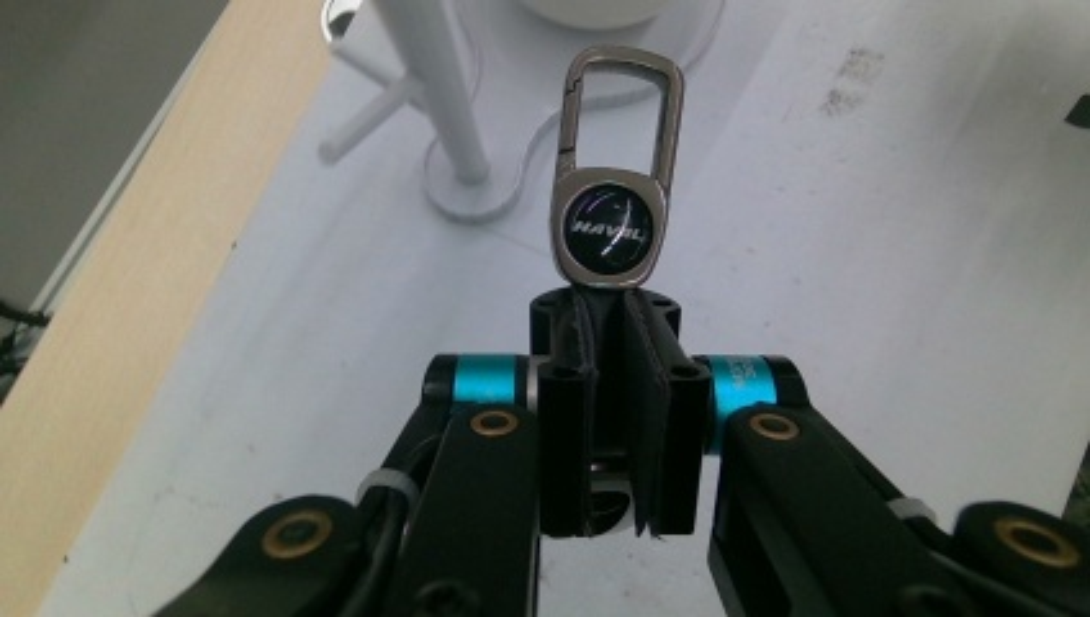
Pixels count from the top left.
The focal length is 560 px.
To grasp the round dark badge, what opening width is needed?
Around 1.8 cm
